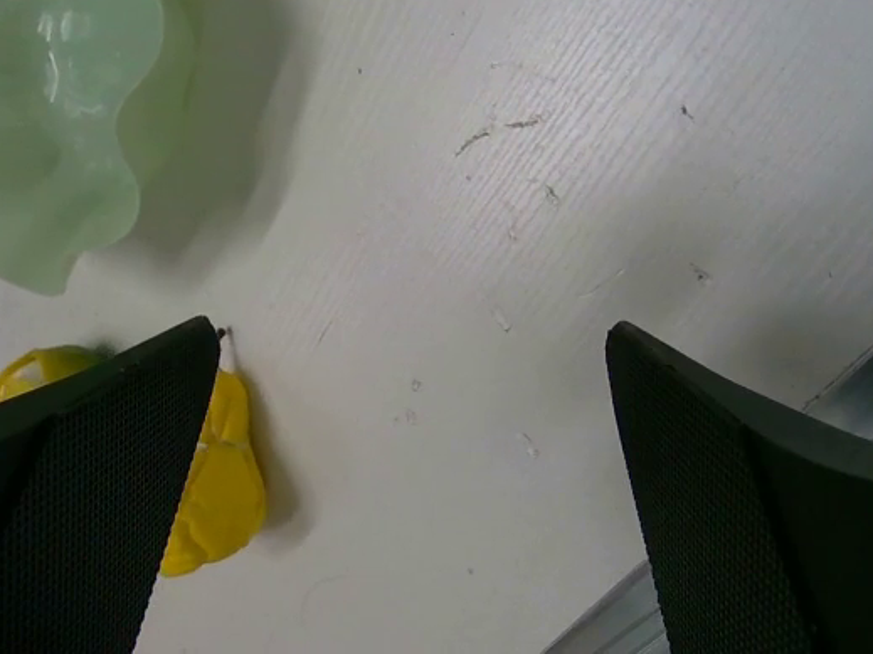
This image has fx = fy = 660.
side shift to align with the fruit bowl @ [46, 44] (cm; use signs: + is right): -21.4
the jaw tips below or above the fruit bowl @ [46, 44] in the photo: below
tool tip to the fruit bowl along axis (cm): 24.0
